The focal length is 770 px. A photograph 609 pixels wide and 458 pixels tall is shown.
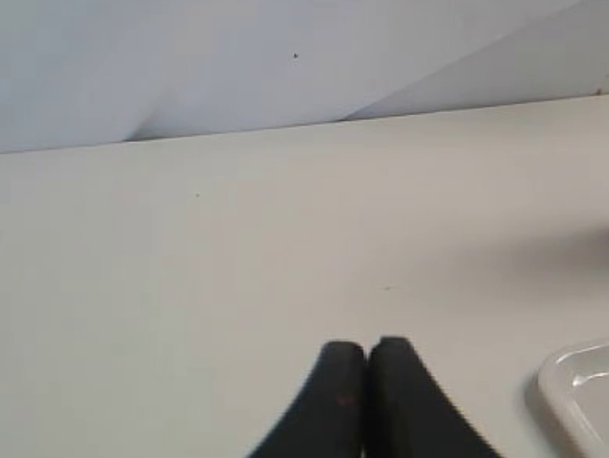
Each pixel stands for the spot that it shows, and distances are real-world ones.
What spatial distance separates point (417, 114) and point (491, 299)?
30.6 centimetres

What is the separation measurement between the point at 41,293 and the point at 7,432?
0.417ft

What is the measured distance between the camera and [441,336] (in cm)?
43.4

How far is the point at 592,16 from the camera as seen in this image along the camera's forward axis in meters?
0.689

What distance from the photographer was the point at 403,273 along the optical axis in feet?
1.618

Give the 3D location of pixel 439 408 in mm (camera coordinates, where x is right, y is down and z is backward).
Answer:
(17, 22, -96)

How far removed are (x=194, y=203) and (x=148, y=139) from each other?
0.145 meters

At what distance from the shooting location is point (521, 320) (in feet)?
1.440

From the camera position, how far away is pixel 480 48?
69.5 cm

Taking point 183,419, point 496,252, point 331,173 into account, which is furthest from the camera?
point 331,173

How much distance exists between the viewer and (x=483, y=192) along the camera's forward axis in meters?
0.579

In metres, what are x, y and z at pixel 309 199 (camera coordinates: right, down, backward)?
(0.004, -0.023, -0.596)

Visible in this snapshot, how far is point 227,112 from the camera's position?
0.710 meters

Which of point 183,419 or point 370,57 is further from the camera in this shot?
point 370,57

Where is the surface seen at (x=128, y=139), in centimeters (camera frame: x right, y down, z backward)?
(-15.9, -8.2, -71.8)

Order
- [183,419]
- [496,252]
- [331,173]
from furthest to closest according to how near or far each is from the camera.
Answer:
[331,173], [496,252], [183,419]

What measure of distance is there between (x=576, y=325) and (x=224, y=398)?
0.199 metres

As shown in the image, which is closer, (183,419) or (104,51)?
(183,419)

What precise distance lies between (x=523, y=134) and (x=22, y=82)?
434 millimetres

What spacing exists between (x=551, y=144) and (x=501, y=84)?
9.9 cm

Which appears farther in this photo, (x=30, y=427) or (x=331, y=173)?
(x=331, y=173)

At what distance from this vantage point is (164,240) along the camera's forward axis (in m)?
0.561

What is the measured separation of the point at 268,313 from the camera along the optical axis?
0.469 meters
